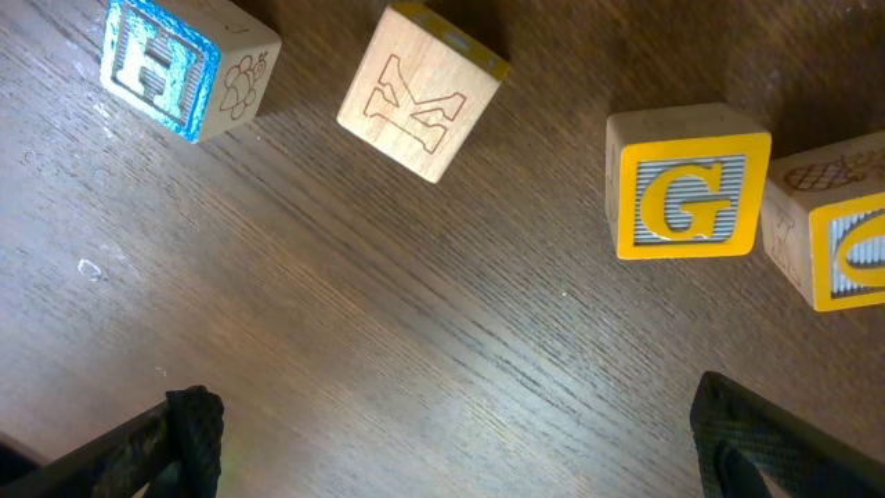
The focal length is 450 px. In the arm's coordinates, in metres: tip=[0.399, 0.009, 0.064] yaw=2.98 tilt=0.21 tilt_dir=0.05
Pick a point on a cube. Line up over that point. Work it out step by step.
Cube: pixel (686, 157)
Going straight down, the gripper lands at: (482, 252)
Offset right in the image ≈ 0.047 m
Offset up in the image ≈ 0.046 m
Image right, in the arm's axes = (cos(yaw), sin(yaw)) = (cos(2.98), sin(2.98)) = (-0.987, 0.161)
Image up, in the arm's axes = (-sin(yaw), cos(yaw)) = (-0.161, -0.987)
Move = offset right * image right + offset up * image up = 0.047 * (-0.987, 0.161) + 0.046 * (-0.161, -0.987) = (-0.054, -0.038) m
Target = tip + move = (0.399, 0.009) + (-0.054, -0.038) = (0.345, -0.029) m
Length of the move = sqrt((-0.054)^2 + (-0.038)^2) = 0.066 m
Lined up to begin with (within 0.02 m)? 0.066 >= 0.02, so no
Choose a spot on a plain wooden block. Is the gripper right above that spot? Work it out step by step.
Plain wooden block: pixel (824, 188)
Going straight down, the gripper lands at: (482, 252)
Offset right in the image ≈ 0.082 m
Offset up in the image ≈ 0.039 m
Image right, in the arm's axes = (cos(yaw), sin(yaw)) = (cos(2.98), sin(2.98)) = (-0.987, 0.161)
Image up, in the arm's axes = (-sin(yaw), cos(yaw)) = (-0.161, -0.987)
Move = offset right * image right + offset up * image up = 0.082 * (-0.987, 0.161) + 0.039 * (-0.161, -0.987) = (-0.087, -0.025) m
Target = tip + move = (0.399, 0.009) + (-0.087, -0.025) = (0.312, -0.016) m
Length of the move = sqrt((-0.087)^2 + (-0.025)^2) = 0.091 m
Lined up (within 0.02 m)? 0.091 >= 0.02, so no
